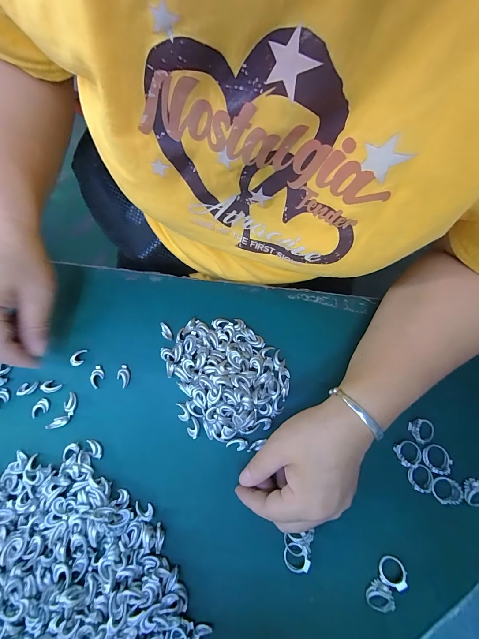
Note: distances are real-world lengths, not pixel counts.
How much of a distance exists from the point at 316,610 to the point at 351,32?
1.243ft

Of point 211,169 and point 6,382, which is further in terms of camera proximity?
point 6,382

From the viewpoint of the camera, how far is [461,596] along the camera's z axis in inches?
8.87

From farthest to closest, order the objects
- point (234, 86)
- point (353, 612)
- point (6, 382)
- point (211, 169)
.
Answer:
point (6, 382) > point (353, 612) > point (211, 169) > point (234, 86)

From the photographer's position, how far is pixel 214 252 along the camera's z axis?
11.34 inches

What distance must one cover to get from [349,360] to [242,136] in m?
0.21

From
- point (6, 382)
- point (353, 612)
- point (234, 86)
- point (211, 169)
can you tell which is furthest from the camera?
point (6, 382)

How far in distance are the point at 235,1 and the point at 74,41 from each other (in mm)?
81

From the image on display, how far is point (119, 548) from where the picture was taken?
242 millimetres

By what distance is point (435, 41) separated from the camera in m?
0.10

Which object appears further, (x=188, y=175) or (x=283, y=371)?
(x=283, y=371)

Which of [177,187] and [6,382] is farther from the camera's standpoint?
[6,382]

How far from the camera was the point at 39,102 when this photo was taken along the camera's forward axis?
0.25m

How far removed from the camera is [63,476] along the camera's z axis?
0.854ft

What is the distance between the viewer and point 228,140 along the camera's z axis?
0.534 ft

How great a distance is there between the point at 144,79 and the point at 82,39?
2.9 centimetres

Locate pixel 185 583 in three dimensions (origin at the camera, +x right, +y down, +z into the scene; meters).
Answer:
(-0.048, 0.232, 0.243)

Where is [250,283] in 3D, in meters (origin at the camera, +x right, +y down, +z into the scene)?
(0.013, -0.039, 0.307)

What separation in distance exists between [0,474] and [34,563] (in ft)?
0.28

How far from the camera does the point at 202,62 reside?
13.8 cm

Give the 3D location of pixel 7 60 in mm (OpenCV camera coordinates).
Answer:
(-178, -199, 221)

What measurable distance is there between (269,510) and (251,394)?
91 mm

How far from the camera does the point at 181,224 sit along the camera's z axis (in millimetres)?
220
